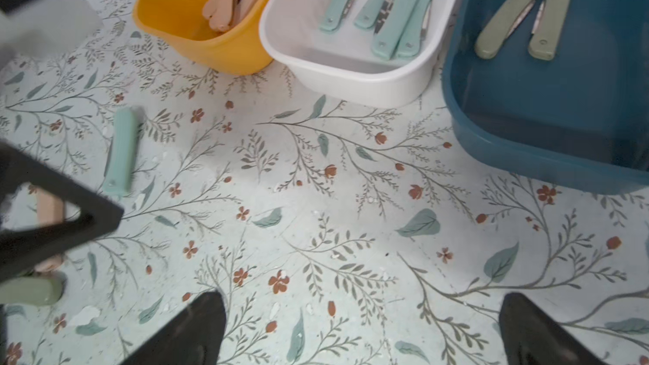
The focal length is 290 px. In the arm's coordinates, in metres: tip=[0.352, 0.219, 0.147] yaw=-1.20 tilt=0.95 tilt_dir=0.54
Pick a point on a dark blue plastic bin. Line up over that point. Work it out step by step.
Dark blue plastic bin: at (639, 111)
Spot straight below the gripper: (406, 308)
Offset right in the image ~ 0.189 m
Offset up in the image ~ 0.129 m
Image right, in the arm's axes = (cos(yaw), sin(yaw)) = (cos(-1.20), sin(-1.20)) = (0.362, -0.932)
Image up, in the arm's axes = (-sin(yaw), cos(yaw)) = (0.932, 0.362)
Move = offset right * image right + offset up * image up = 0.189 * (0.362, -0.932) + 0.129 * (0.932, 0.362) = (0.189, -0.129) m
Goal = tip + move = (0.352, 0.219) + (0.189, -0.129) = (0.541, 0.090) m
Distance to move = sqrt(0.189**2 + (-0.129)**2) = 0.229 m
Lined up already (within 0.02 m)? 0.229 >= 0.02, so no
